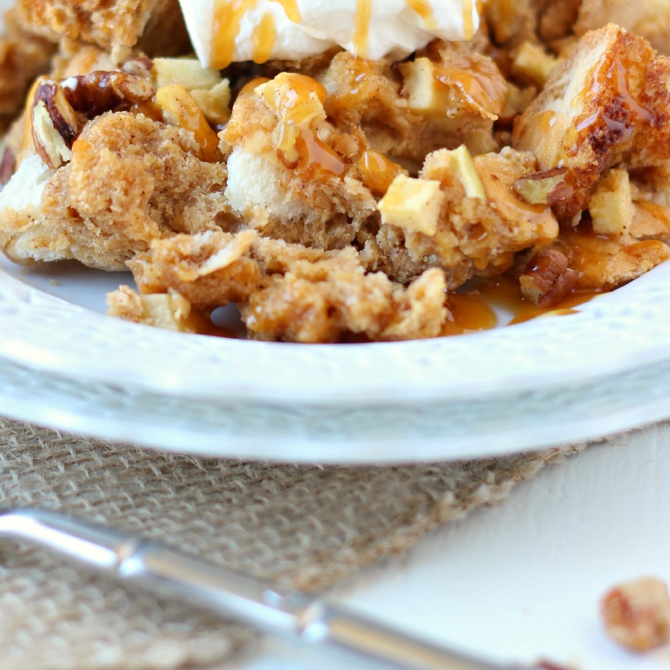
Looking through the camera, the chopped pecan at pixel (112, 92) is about 409 mm away.
